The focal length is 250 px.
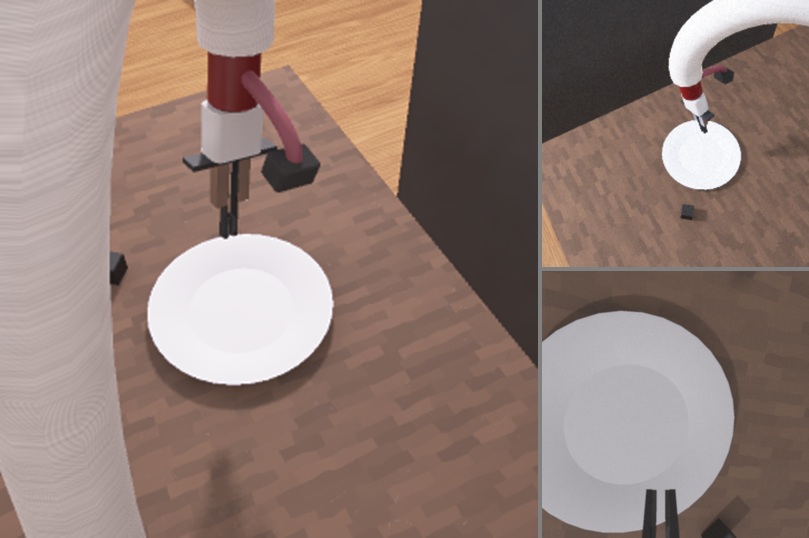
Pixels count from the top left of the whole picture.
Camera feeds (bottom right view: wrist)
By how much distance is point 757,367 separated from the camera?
11.02 inches

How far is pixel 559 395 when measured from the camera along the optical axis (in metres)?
0.22

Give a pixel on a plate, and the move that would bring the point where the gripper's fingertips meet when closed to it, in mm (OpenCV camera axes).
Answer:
[617, 420], offset (-48, -32, 114)

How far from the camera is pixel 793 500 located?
33.1 cm

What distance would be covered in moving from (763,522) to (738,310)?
257mm

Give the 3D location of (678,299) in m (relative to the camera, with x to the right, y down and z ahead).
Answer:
(0.002, -0.100, 0.242)

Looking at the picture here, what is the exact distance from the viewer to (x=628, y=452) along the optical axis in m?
0.25

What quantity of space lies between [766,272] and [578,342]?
199 millimetres

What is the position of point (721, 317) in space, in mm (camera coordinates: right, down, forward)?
(46, -88, 258)

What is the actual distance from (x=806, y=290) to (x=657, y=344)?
0.18 metres

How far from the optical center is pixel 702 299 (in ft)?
0.82

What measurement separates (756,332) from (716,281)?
6.7 cm

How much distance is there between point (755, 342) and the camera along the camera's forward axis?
27.4 cm

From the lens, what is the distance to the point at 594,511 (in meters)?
0.24

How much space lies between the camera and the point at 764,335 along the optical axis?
0.28 metres
